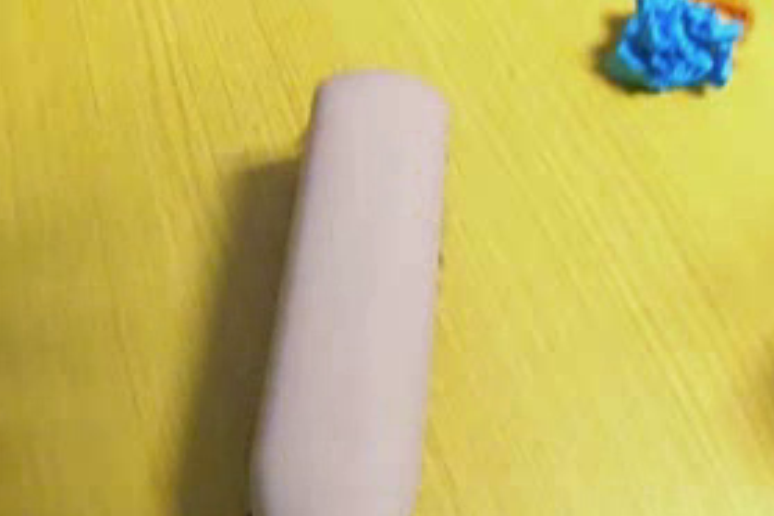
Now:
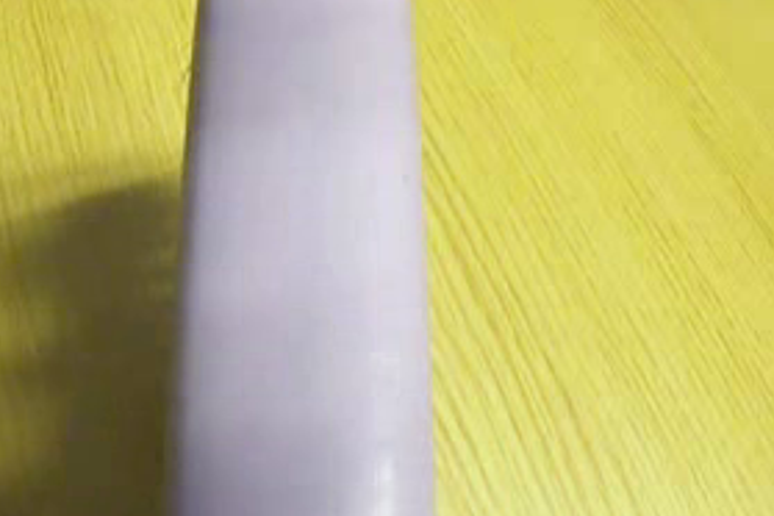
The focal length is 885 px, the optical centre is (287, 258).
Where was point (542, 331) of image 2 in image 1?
[754, 299]
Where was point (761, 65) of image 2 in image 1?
out of view
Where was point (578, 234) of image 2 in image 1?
out of view
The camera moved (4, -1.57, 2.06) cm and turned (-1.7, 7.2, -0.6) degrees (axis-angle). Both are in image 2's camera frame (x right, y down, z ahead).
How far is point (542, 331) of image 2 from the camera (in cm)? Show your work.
Same point in image 1: (754, 299)
Lens distortion: too large to triangulate
Depth: about 24.6 cm
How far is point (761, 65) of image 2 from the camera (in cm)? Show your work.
Same point in image 1: out of view, so can't triangulate
Depth: about 32.1 cm
